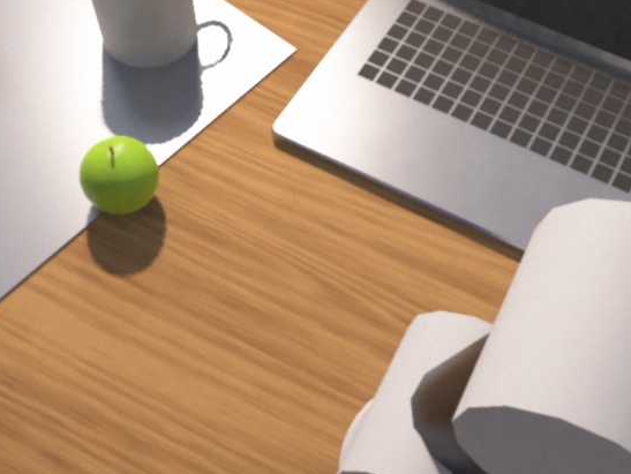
The spot at pixel (611,99) — depth (inches)? 33.5 inches
Guess how far the mug located at (151,7) is from the lens. Answer in inches. 32.6 inches
What is the distance between the camera and the laptop located at (553,29) (inches)? 34.8 inches
Checking: how far is the spot at pixel (524,325) from my camera right now (inches)? 16.4 inches
